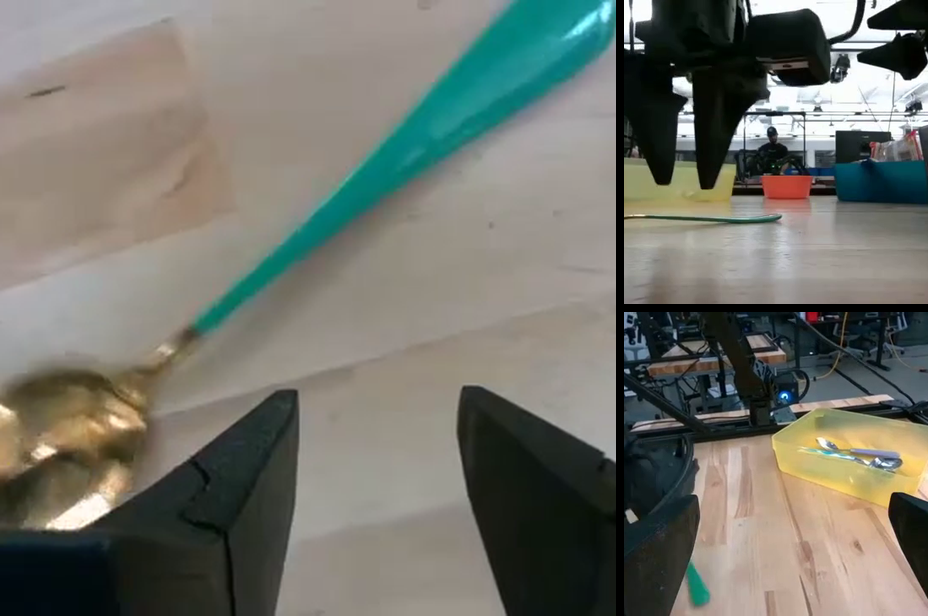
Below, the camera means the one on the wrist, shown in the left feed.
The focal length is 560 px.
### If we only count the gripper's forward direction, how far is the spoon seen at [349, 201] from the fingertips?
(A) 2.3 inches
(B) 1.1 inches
B

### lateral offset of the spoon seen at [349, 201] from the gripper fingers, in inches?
0.2 inches to the left

